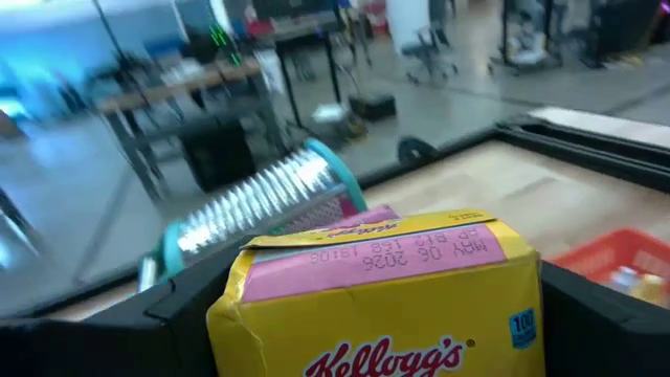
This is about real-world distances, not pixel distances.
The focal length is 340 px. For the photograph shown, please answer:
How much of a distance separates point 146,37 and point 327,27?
2.037 m

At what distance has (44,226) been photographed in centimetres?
276.3

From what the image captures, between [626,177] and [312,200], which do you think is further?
[626,177]

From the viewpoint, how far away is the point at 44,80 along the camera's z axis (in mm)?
3805

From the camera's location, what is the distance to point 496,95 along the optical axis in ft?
11.212

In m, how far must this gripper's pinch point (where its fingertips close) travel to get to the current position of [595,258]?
0.246

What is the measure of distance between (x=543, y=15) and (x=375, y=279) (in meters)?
4.936

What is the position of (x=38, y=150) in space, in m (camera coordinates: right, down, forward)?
(-4.124, -0.572, 4.618)

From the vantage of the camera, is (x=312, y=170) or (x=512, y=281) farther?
(x=312, y=170)

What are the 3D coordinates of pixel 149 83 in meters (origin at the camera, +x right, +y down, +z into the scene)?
(-1.478, -0.851, 2.638)

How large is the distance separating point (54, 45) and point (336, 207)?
15.823ft

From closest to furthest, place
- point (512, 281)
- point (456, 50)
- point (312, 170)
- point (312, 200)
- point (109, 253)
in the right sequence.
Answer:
point (512, 281) → point (312, 200) → point (312, 170) → point (109, 253) → point (456, 50)

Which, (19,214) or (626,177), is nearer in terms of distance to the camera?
(626,177)

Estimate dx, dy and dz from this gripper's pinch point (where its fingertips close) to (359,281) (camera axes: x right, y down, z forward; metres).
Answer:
(-0.006, -0.001, -0.043)

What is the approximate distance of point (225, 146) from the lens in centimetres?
270.4

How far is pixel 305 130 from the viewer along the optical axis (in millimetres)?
3452

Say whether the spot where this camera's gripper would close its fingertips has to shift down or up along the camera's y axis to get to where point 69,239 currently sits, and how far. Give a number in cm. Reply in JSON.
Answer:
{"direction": "down", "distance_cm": 33.1}

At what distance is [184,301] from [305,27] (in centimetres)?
336.7

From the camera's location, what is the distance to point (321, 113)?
11.543ft

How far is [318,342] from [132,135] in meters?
3.034

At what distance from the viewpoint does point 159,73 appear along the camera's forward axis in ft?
9.311

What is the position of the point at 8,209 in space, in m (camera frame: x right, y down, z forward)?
(-2.707, 0.149, 2.765)

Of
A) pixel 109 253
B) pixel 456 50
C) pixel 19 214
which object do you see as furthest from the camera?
pixel 456 50

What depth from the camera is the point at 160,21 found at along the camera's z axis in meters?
3.593

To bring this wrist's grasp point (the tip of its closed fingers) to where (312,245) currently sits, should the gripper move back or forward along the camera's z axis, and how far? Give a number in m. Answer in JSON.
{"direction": "back", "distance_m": 0.033}

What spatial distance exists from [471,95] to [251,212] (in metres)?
3.716

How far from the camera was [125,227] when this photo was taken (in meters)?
2.482
